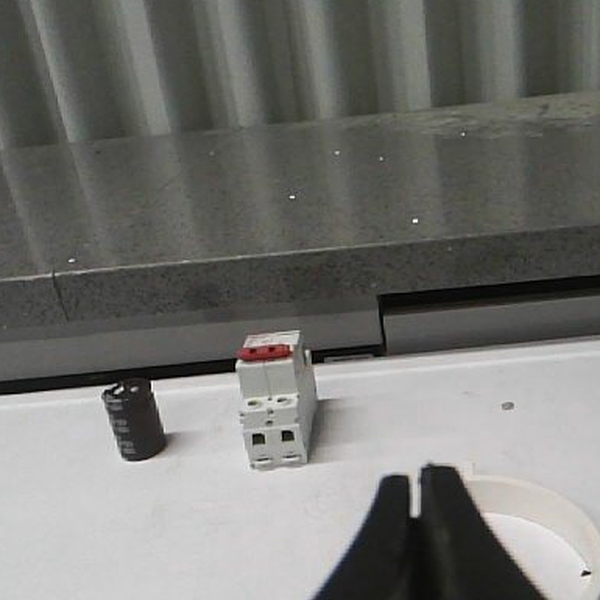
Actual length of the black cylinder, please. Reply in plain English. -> The maximum extent of the black cylinder is roughly 53 mm.
